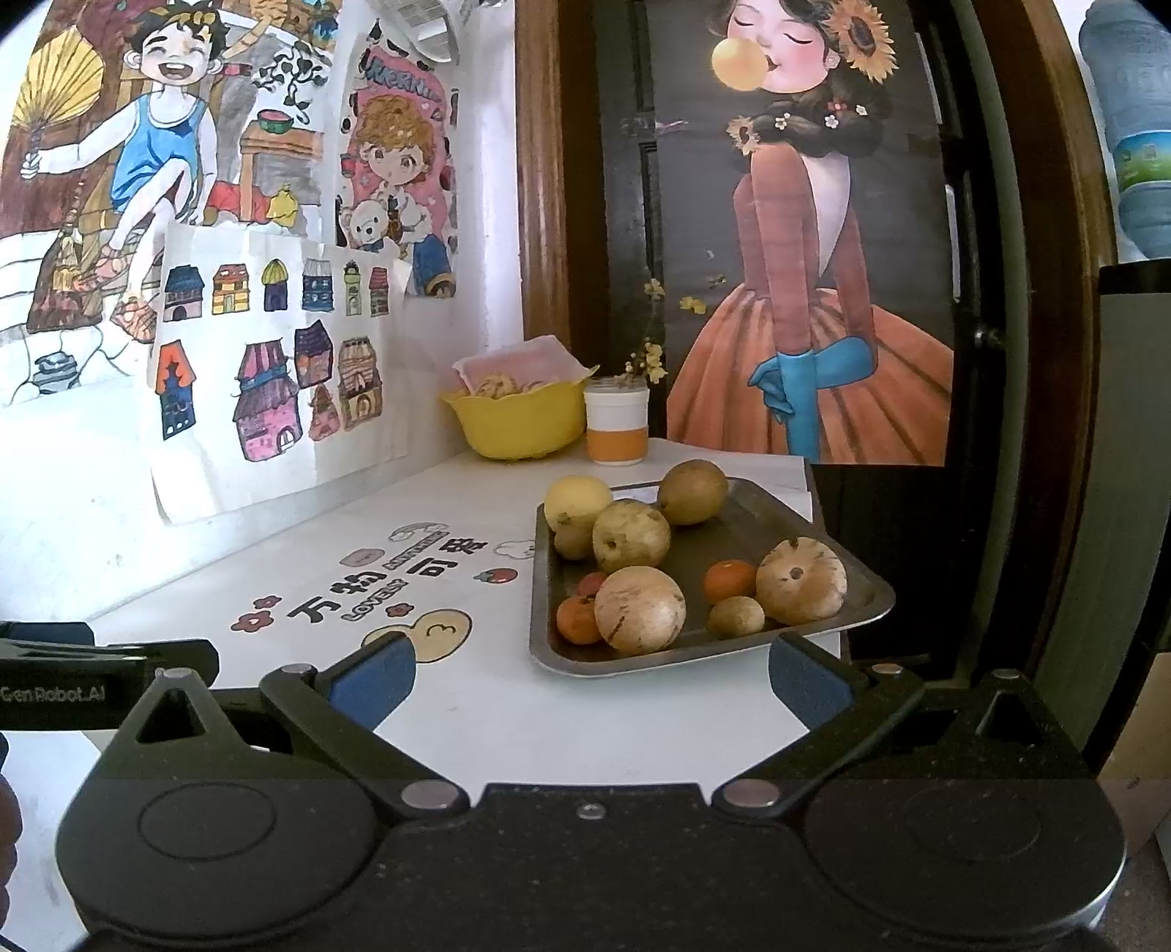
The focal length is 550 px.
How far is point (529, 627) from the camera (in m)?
0.316
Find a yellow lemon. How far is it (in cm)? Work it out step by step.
Pixel: (577, 502)
Endpoints: (544, 506), (611, 497)
Apparent size = √((611 - 544)² + (506 - 497)²) = 68 px
True size ≈ 5.4 cm
Distance from the camera = focal length × true size / apparent size = 550 × 5.4 / 68 = 43.7 cm
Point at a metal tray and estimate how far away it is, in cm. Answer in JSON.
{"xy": [864, 586], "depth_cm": 28.6}
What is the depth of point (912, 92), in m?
0.732
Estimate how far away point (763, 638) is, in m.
0.253
